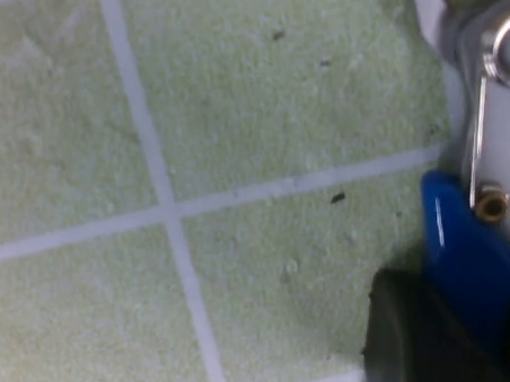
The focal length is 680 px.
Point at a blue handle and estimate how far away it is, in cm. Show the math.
Position in the image: (467, 245)
Edge pixels: (433, 283), (500, 230)
Apparent span = sqrt((500 - 433)**2 + (283 - 230)**2) = 85 px
Physical span ~ 1.3 cm
Distance from the camera = focal length * physical span / apparent span = 680 * 1.3 / 85 = 10.4 cm
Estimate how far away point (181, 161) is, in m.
0.11
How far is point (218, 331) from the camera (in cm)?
12.3
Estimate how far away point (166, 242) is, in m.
0.12
